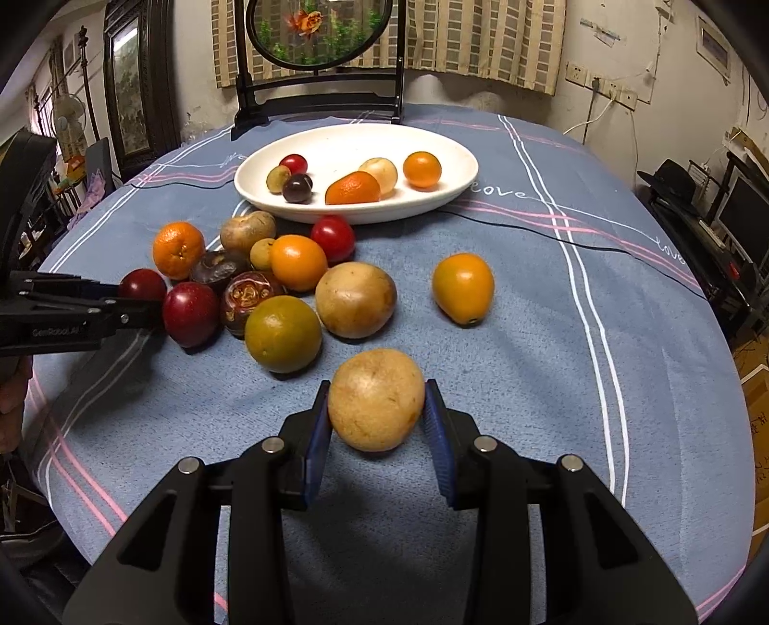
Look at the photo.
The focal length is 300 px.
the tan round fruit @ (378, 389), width Approx. 3.5 cm.
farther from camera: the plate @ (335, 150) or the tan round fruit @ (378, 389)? The plate.
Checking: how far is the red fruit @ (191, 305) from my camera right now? Approx. 14.1 cm.
